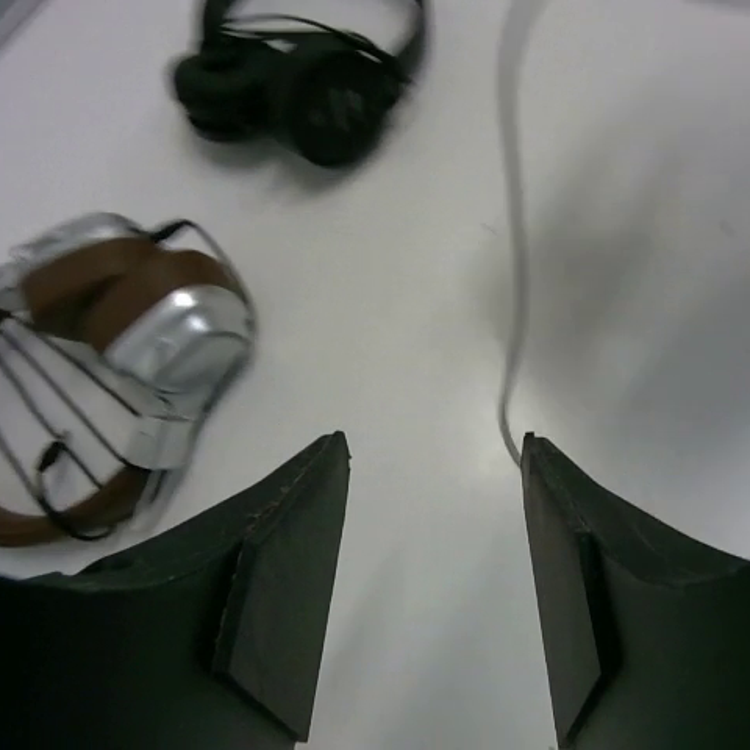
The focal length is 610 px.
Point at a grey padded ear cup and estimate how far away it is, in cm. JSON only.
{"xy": [221, 82], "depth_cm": 34.4}
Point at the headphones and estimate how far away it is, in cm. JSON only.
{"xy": [324, 94], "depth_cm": 33.8}
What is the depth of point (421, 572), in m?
0.320
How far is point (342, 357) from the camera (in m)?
0.352
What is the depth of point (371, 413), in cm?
34.3
